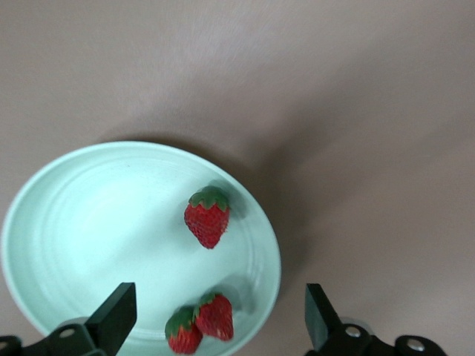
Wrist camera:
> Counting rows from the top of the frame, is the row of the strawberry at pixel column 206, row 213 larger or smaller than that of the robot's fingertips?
smaller
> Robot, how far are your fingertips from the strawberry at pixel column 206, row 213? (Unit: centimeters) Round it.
5
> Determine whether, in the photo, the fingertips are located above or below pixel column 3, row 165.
below
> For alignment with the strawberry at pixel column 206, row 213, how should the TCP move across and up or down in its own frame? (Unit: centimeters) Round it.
1 to the left, 4 up
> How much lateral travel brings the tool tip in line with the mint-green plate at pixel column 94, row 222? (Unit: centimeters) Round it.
10 to the left
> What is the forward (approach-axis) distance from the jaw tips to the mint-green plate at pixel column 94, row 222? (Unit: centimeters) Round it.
6
